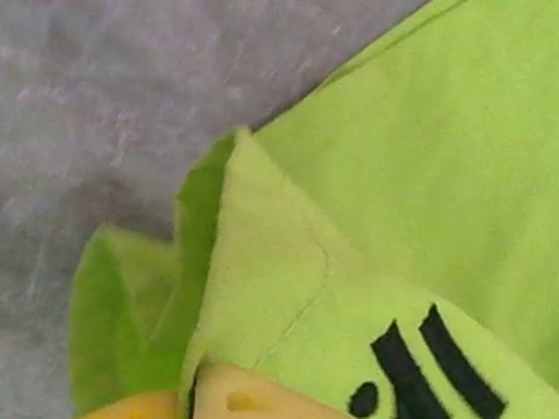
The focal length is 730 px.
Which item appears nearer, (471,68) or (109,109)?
(109,109)

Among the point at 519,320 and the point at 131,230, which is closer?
the point at 131,230

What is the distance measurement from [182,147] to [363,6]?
115 millimetres

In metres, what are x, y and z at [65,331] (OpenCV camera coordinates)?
(-0.087, 0.050, 0.291)

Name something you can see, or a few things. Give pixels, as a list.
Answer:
- black logo (418, 381)

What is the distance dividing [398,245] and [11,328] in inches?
6.80

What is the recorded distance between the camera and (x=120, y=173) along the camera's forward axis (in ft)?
0.987

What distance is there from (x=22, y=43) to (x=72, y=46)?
0.021m

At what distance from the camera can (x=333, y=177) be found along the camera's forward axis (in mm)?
331

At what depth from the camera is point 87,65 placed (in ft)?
0.969

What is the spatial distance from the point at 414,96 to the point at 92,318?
0.183m

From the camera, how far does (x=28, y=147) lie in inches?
11.22

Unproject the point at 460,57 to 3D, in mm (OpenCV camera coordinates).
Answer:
(89, -76, 367)

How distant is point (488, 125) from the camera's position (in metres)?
0.368

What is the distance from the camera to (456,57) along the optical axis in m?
0.366

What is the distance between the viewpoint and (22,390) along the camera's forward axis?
284mm

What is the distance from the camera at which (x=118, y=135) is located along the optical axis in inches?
11.84

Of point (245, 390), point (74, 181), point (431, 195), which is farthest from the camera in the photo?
point (431, 195)
